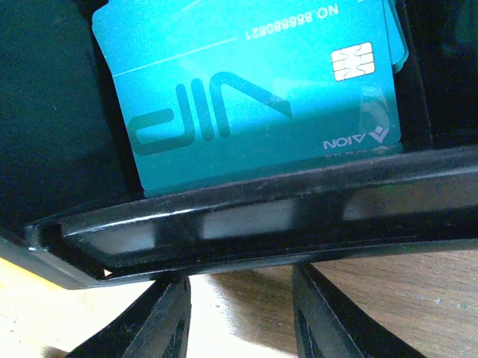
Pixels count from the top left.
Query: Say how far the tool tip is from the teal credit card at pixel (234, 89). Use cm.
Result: The gap is 6.2 cm.
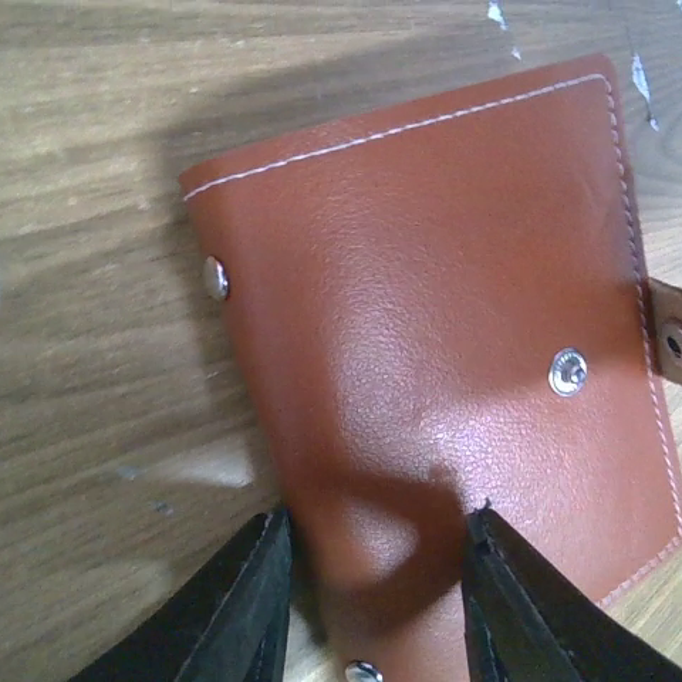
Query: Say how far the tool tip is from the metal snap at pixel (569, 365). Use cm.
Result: The gap is 4.9 cm.
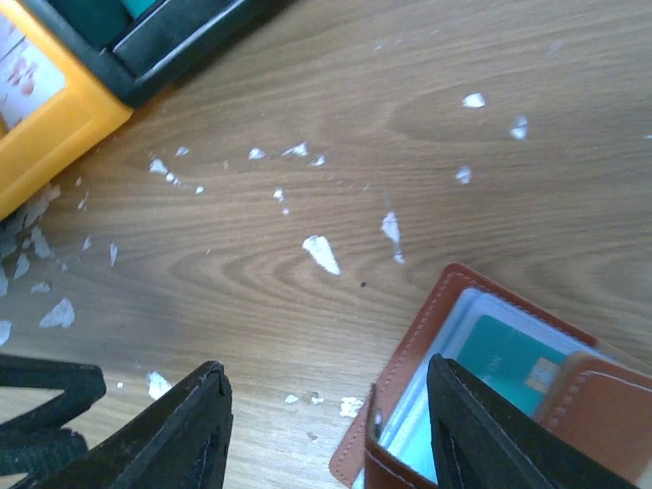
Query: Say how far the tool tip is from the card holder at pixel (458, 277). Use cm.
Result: The gap is 8.5 cm.
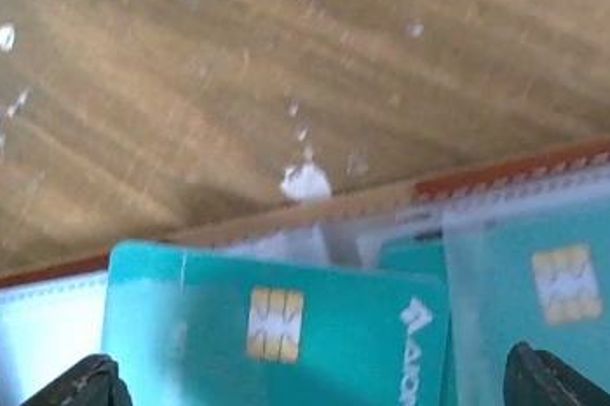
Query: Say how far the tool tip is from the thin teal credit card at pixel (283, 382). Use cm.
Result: The gap is 1.2 cm.
